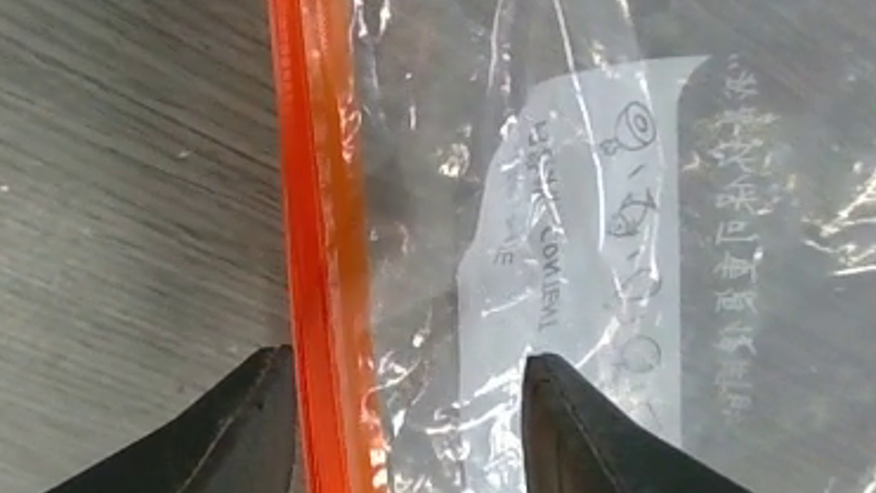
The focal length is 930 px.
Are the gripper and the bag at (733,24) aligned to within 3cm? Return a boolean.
False
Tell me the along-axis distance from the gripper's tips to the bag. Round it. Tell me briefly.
Around 8cm forward.
